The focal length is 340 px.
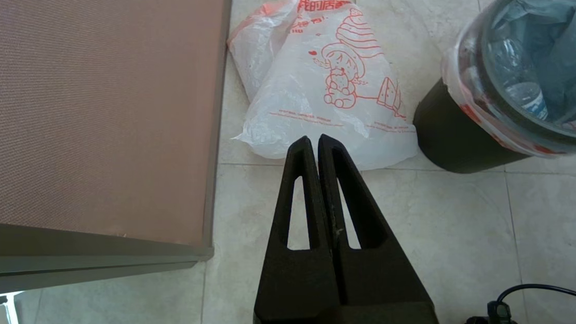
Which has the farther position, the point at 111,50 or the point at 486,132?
the point at 486,132

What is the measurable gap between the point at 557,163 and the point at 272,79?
635mm

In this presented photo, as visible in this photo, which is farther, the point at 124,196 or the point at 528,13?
the point at 528,13

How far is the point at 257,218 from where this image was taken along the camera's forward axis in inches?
26.53

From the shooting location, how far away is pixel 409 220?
2.251ft

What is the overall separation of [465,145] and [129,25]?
0.53 m

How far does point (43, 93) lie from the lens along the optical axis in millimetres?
207

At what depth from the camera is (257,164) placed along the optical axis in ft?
2.31

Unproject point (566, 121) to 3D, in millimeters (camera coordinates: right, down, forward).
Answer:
(425, -61, 517)

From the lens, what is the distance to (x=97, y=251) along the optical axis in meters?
0.26

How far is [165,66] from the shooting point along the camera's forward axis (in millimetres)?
402

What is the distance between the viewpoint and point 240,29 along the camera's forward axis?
2.308 feet

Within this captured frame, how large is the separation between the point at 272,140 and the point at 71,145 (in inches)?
12.63

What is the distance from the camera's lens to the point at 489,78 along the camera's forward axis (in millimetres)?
443

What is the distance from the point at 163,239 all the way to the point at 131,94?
0.18 m

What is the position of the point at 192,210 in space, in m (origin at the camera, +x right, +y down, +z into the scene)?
(-0.150, 0.076, 0.534)

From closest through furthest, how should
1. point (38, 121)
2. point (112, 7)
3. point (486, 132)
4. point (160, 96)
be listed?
point (38, 121) < point (112, 7) < point (160, 96) < point (486, 132)

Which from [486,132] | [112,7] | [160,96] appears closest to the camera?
[112,7]

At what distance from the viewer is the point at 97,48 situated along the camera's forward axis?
258 mm

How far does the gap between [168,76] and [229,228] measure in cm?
34.8

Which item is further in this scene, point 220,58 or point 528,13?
point 220,58

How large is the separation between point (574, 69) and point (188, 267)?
0.71 meters

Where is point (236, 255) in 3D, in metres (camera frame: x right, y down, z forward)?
(-0.100, 0.179, 0.653)
